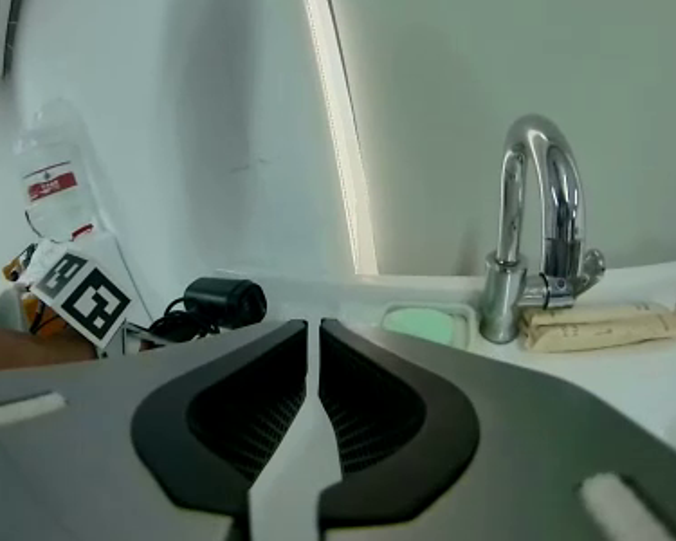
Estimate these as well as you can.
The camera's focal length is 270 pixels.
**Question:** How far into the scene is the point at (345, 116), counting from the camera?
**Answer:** roughly 16.8 in

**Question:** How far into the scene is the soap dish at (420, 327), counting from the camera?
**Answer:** roughly 13.4 in

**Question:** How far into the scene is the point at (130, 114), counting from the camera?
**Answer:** roughly 19.2 in

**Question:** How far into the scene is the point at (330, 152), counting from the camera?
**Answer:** roughly 16.6 in

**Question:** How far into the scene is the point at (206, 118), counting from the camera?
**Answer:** roughly 15.6 in

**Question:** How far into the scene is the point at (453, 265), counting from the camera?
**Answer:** roughly 19.9 in

